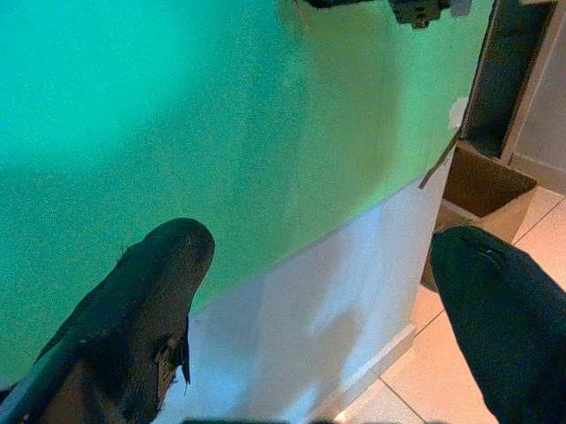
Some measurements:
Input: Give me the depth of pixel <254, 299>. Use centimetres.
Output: Approximately 40.8 cm
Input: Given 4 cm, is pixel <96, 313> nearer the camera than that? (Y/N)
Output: N
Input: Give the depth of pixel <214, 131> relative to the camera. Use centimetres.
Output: Approximately 27.2 cm
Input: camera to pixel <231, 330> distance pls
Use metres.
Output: Approximately 0.409 m
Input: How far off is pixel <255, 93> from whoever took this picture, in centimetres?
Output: Approximately 28.0 cm
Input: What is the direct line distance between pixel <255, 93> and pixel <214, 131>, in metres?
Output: Approximately 0.044 m
